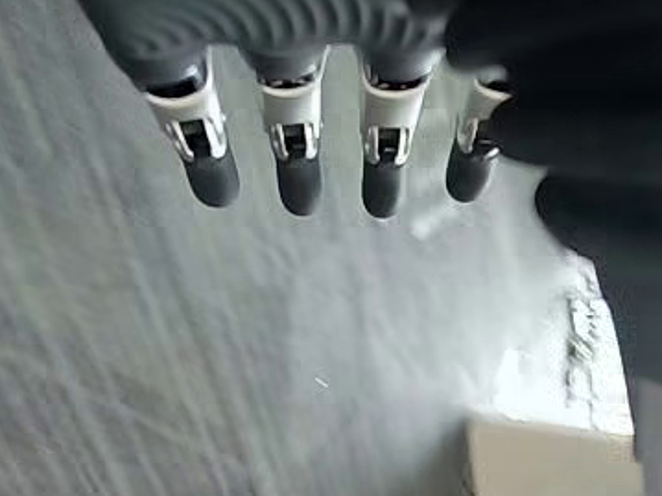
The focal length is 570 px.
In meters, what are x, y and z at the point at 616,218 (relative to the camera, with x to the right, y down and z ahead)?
(0.028, -0.003, 0.054)

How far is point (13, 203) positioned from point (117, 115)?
0.186m

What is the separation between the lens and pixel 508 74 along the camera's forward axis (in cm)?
6.3

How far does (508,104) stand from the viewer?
0.066m

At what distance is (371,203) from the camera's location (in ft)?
0.590

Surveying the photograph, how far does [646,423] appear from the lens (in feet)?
0.203

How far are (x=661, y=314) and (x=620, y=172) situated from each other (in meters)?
0.014

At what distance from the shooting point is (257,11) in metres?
0.088

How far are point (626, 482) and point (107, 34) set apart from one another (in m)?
1.902

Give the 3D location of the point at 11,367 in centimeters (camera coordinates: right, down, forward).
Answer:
(-37.1, 14.3, 68.8)

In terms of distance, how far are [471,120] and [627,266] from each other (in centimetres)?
8.8

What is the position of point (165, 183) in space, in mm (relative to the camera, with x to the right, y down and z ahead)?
(-237, -87, 875)

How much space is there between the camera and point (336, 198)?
123.0 centimetres

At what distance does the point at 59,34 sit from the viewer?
76.6 cm

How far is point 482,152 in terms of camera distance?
14.6 centimetres

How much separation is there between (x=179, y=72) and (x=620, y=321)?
0.092 meters

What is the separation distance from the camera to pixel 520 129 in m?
0.063
